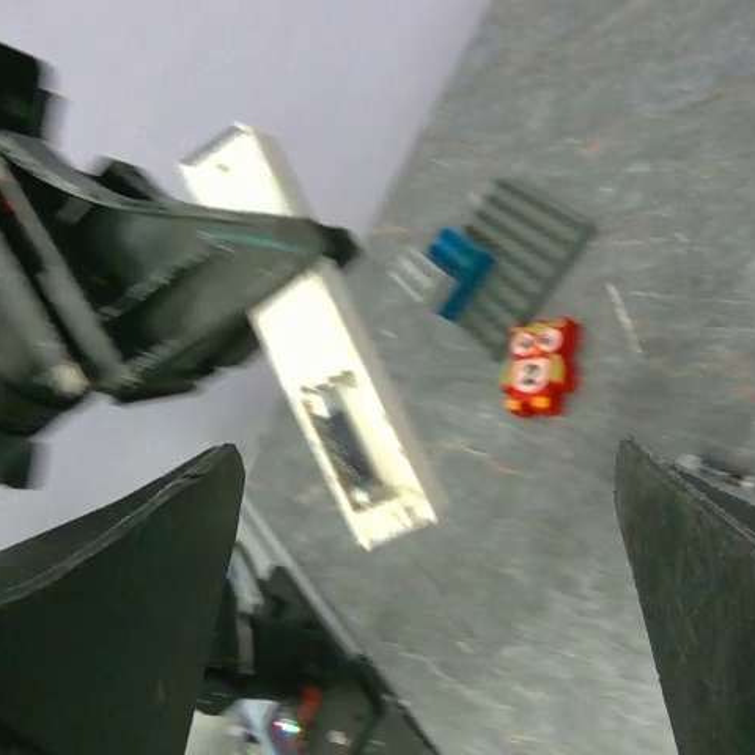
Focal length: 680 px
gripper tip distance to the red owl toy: 33.7 cm
